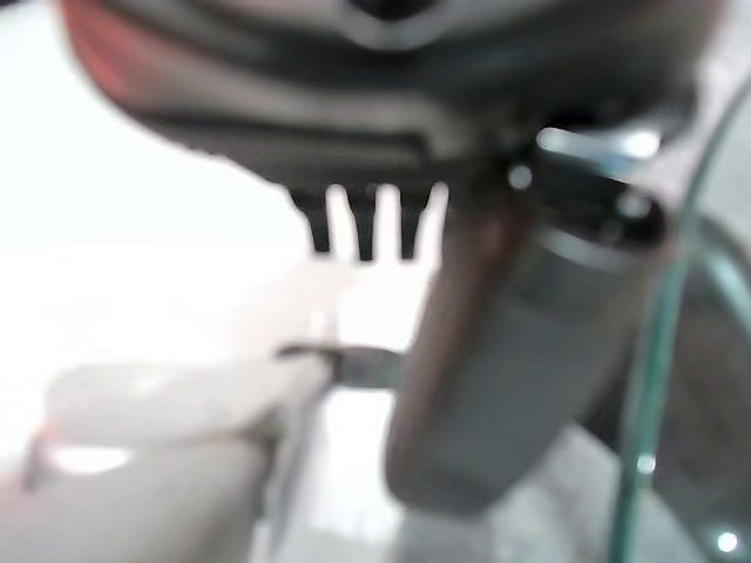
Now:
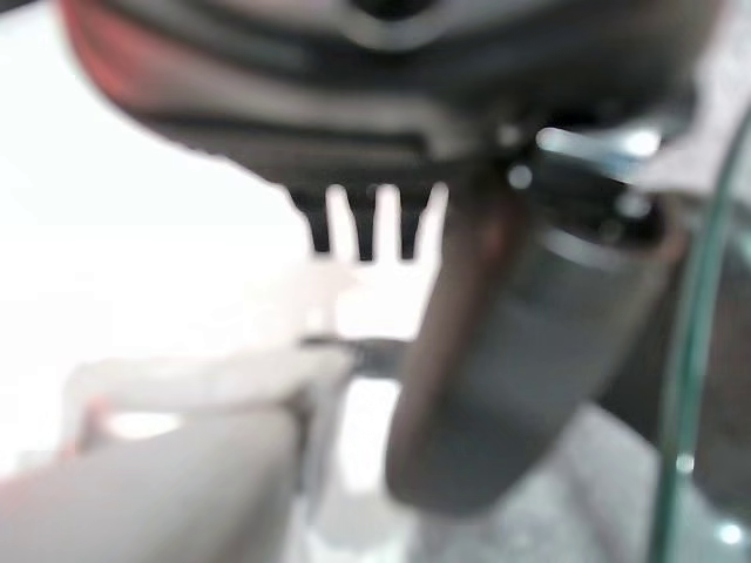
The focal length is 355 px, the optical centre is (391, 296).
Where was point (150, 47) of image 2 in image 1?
on the gripper
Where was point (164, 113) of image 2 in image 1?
on the gripper
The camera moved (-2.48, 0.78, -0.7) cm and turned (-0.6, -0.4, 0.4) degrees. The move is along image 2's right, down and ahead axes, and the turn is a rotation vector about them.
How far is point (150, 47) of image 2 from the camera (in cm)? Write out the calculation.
Match in image 1: it moves with the camera, so can't triangulate
Depth ≈ 4.2 cm
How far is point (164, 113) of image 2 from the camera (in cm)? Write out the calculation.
Match in image 1: it moves with the camera, so can't triangulate
Depth ≈ 4.9 cm
